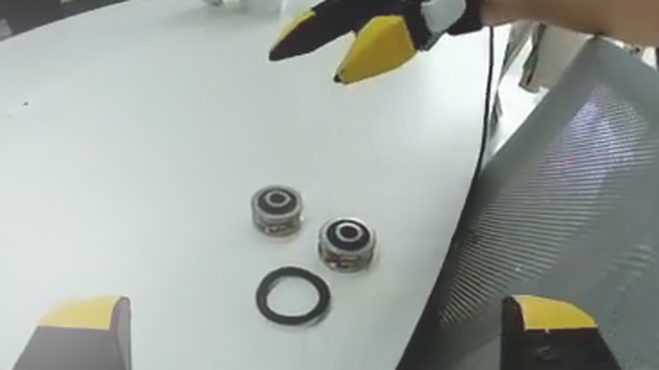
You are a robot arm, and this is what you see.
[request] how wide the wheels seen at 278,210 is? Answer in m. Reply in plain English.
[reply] Looks like 0.039 m.
